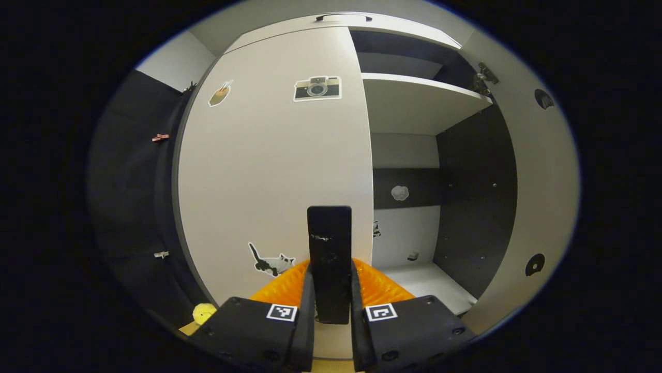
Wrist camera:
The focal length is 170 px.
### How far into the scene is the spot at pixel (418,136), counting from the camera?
0.427 m

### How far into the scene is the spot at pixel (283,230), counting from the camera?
0.153 m

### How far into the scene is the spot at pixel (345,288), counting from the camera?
0.111 m

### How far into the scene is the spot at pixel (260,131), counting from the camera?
0.151 m

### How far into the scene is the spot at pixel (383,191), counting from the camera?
0.443 m

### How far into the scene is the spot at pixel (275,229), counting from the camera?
0.153 m

